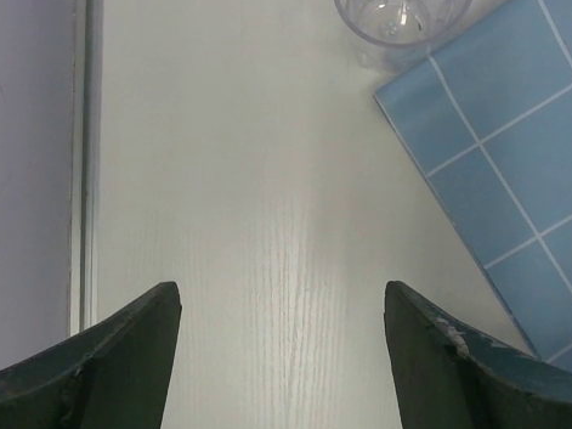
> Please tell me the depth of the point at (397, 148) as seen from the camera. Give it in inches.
14 inches.
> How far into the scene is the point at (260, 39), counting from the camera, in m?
0.38 metres.
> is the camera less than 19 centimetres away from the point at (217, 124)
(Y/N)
N.
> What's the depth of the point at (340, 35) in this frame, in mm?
372 millimetres.
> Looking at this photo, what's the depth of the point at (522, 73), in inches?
14 inches.
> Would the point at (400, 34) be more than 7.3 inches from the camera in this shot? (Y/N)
Y.
